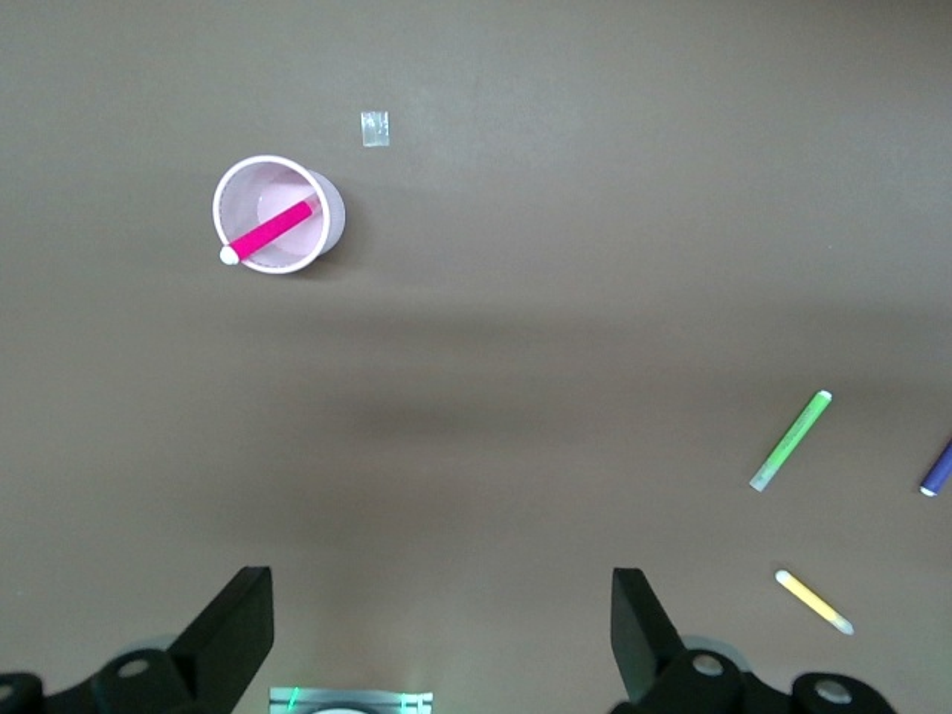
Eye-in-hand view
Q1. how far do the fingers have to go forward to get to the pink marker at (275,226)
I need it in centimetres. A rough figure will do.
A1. 33

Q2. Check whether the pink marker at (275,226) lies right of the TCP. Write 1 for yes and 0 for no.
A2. 0

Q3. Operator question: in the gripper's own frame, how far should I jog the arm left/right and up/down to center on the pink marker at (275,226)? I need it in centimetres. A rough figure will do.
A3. 16 left, then 15 up

